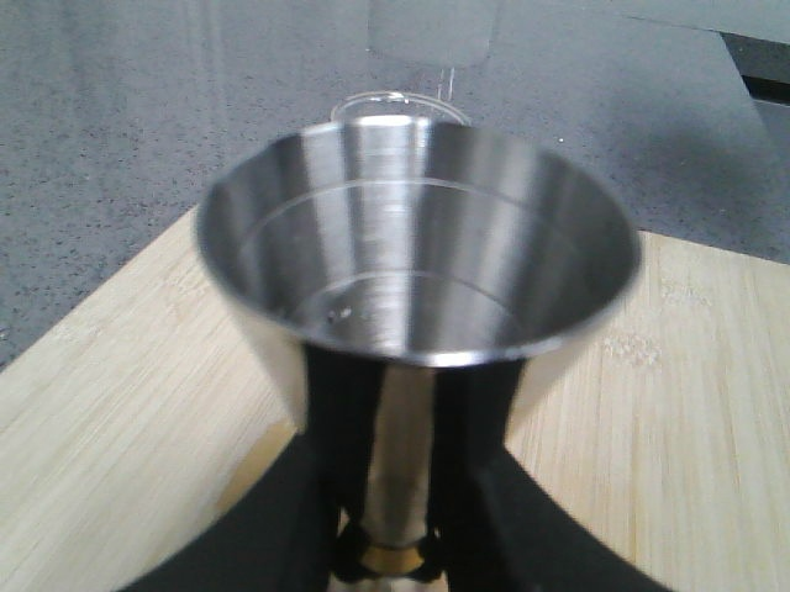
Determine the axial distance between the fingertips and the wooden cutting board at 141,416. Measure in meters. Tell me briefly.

Close to 0.057 meters.

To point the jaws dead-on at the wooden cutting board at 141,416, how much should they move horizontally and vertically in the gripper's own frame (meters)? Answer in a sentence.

Move 0.073 meters left and 0.031 meters down.

